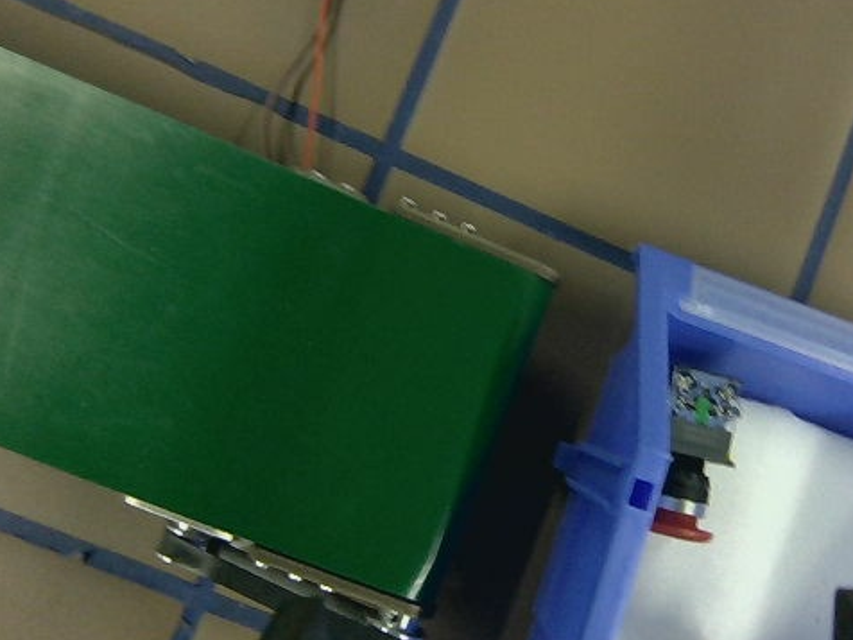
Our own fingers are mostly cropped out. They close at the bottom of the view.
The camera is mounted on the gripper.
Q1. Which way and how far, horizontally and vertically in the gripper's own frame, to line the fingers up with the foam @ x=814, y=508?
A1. 135 millimeters right, then 66 millimeters down

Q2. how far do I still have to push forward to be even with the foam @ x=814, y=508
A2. approx. 242 millimeters

